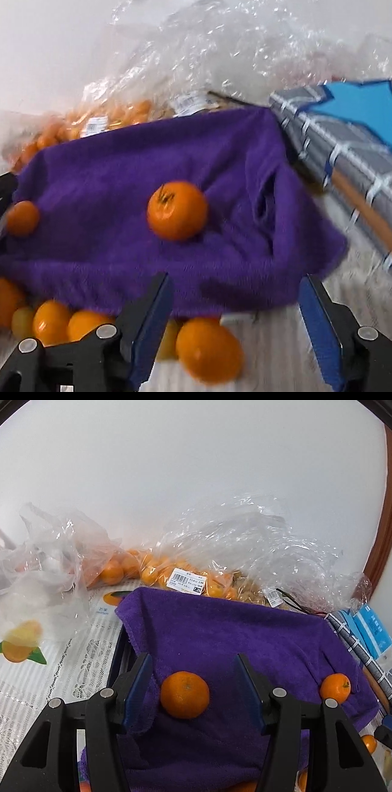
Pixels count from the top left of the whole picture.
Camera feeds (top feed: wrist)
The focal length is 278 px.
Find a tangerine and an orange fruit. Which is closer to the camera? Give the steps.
Tangerine: at (177, 210), depth ≈ 17.9 cm
Orange fruit: at (211, 349), depth ≈ 11.7 cm
Comparison: 11.7 < 17.9
Closer: orange fruit
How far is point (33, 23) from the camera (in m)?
0.331
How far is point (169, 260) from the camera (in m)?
0.187
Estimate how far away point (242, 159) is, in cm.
25.9
